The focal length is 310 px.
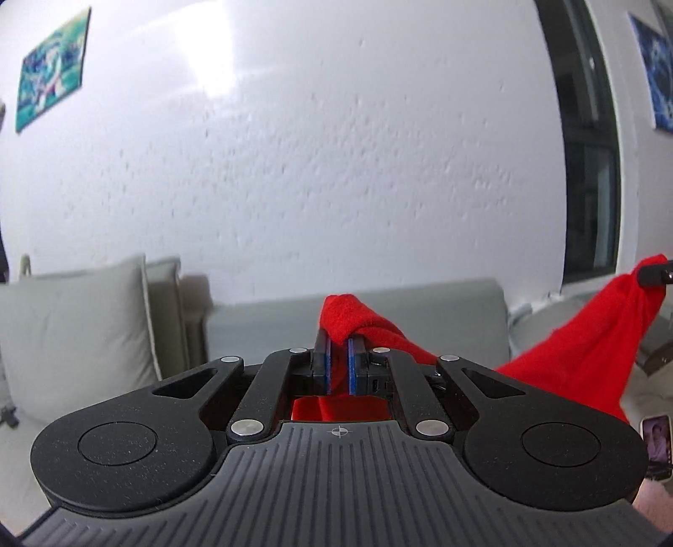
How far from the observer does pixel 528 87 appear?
0.813m

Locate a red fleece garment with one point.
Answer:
[588,345]

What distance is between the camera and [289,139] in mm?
857

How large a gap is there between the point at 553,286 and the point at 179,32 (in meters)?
1.608

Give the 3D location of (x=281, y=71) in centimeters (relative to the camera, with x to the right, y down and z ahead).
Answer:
(-18.4, -56.5, 80.0)

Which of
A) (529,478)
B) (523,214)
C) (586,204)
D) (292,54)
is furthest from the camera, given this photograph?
(586,204)

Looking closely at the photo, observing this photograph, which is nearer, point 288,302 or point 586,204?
point 288,302

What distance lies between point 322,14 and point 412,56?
0.312 meters

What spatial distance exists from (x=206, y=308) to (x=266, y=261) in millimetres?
246

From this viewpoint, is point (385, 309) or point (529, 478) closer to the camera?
point (529, 478)

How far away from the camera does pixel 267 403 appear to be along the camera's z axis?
0.227 feet

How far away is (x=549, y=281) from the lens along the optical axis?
3.237 feet

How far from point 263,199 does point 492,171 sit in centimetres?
71.8

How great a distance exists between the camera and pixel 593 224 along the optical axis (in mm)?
1100

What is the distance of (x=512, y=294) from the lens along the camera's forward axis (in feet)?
3.242

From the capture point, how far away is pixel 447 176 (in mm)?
895

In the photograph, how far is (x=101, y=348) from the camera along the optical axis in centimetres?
64.4

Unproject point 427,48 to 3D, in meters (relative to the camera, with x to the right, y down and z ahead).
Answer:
(0.261, -0.659, 0.786)
